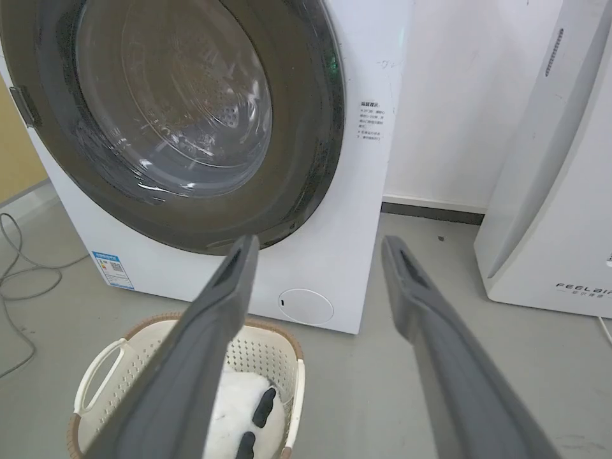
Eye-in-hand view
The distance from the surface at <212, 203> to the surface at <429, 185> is 70.1 centimeters.
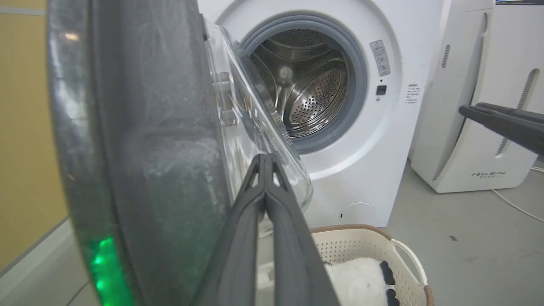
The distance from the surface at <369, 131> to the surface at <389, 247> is 29.2 centimeters.
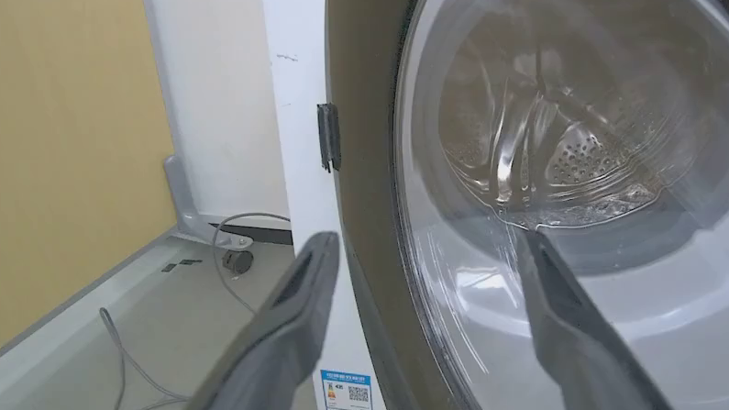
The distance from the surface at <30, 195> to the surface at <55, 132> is 11.9 centimeters.
